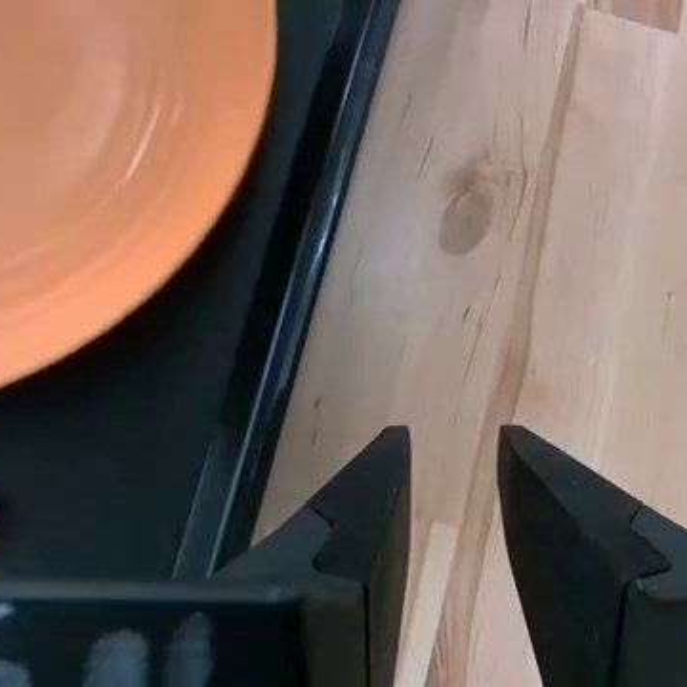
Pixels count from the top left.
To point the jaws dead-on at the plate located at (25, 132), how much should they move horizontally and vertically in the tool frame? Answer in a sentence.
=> Move the gripper 0.14 m left and 0.05 m up.
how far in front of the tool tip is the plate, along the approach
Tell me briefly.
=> 0.12 m along the approach axis.
